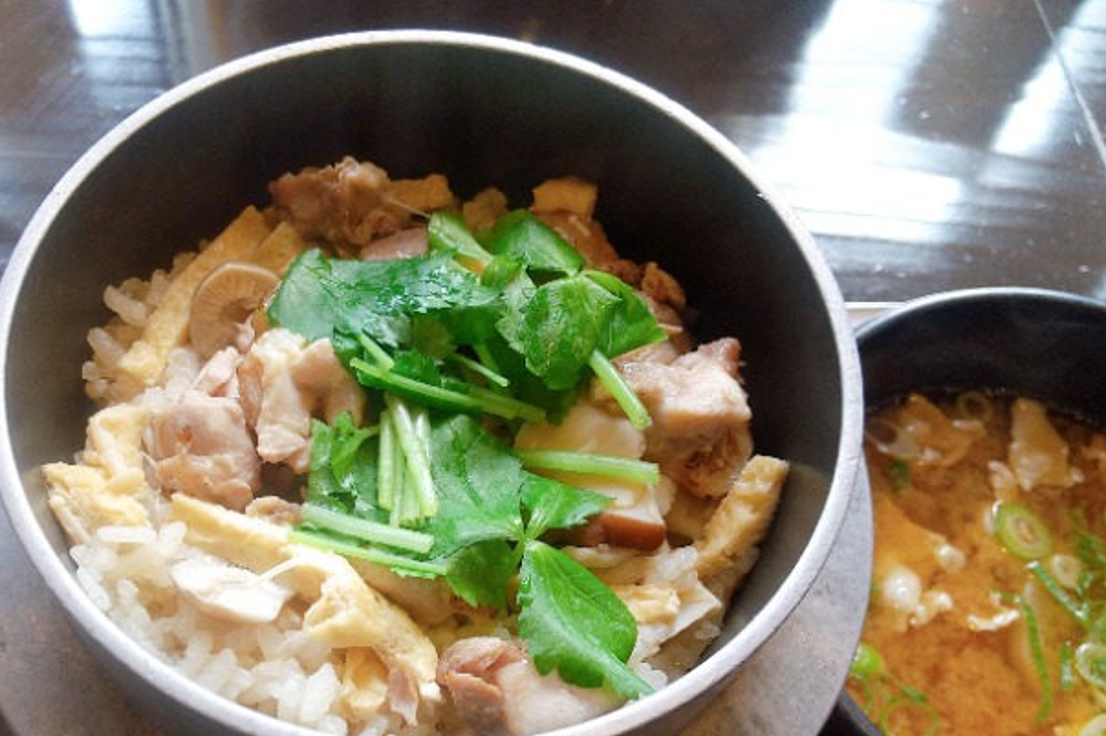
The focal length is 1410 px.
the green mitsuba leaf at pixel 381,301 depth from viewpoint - 25.9 centimetres.
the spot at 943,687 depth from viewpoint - 29.1 centimetres.
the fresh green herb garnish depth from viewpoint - 25.4 centimetres.
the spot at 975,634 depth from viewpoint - 29.8 centimetres.
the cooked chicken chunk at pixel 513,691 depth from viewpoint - 22.6 centimetres.
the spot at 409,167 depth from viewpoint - 30.0 centimetres.
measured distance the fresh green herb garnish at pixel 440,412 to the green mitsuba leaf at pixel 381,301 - 2.4 centimetres.
